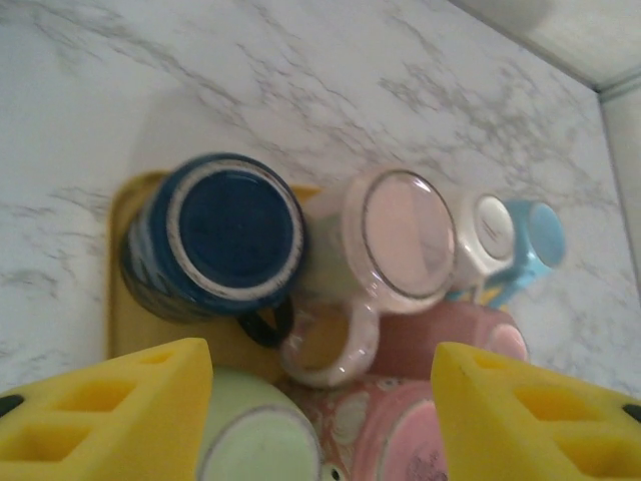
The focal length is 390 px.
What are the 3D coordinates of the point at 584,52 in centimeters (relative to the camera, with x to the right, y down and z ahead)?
(46.7, -32.7, 68.3)

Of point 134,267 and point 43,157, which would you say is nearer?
point 134,267

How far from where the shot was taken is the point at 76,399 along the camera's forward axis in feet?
0.22

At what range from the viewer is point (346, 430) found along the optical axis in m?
0.19

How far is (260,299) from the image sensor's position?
193 millimetres

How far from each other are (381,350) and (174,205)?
17.1cm

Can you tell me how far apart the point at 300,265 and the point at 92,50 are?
7.98 inches

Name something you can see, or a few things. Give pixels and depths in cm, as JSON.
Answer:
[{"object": "handle", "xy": [265, 325], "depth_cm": 26.2}, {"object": "navy mug", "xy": [215, 235], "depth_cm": 18.8}]

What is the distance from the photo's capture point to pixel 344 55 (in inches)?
15.15

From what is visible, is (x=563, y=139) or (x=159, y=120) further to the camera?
(x=563, y=139)

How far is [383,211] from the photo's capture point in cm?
20.5

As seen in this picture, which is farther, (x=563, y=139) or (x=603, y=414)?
(x=563, y=139)

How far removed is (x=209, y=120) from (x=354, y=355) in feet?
0.66

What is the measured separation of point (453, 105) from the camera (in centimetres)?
46.8

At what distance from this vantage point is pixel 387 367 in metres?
0.27

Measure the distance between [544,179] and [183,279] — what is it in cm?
54.7

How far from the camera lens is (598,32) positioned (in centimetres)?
63.4

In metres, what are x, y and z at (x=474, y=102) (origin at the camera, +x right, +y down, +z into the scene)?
(0.197, -0.173, 0.495)
